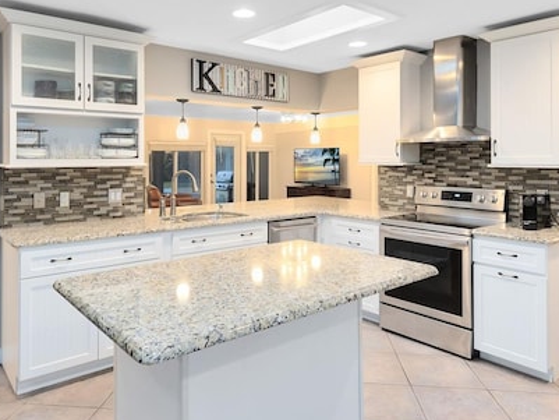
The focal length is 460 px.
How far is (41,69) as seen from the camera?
294cm

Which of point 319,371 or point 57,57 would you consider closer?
point 319,371

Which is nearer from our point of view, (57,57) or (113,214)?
(57,57)

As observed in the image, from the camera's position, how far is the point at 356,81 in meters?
4.56

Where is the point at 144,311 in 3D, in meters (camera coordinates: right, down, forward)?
(-0.39, 0.29, 1.35)

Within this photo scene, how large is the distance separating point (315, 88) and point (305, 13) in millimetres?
2033

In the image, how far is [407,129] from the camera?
392 centimetres

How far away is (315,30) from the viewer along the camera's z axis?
11.4ft

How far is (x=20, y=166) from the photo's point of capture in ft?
9.49

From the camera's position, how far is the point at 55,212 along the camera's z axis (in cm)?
330

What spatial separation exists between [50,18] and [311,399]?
2704 millimetres

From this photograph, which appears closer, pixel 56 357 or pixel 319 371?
pixel 319 371

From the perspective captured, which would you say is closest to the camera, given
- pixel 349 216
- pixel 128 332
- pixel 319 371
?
pixel 128 332

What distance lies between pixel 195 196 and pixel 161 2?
6.98 metres

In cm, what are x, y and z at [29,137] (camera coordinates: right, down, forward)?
(-163, -48, 301)

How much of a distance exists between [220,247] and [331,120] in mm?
6364

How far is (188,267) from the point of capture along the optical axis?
191cm

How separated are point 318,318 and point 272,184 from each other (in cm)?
889

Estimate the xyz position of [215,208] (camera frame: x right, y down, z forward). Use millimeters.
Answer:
(-590, -21, 4273)

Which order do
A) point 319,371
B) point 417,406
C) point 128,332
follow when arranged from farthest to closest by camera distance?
point 417,406, point 319,371, point 128,332

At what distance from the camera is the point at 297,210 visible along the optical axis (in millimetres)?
4191

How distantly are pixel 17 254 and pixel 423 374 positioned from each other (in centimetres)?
256

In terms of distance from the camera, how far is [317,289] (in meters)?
1.57
